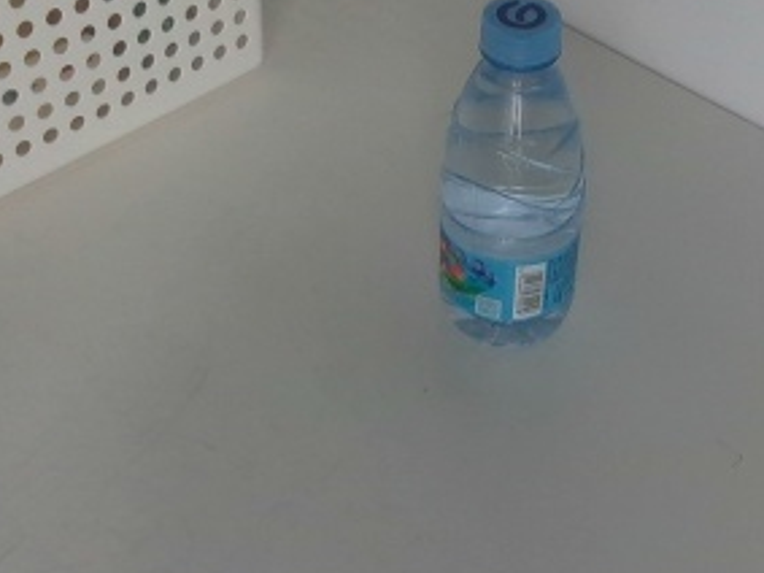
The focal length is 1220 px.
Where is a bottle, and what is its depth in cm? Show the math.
Pixel: (514, 185)
Edge pixels: (444, 170), (584, 170)
Apparent size = 584 - 444 = 140 px
Actual size: about 6.0 cm
Distance = focal length * actual size / apparent size = 1220 * 6.0 / 140 = 52.3 cm
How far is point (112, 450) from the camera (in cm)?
52.9
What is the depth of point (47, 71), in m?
0.59
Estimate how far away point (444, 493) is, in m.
0.53
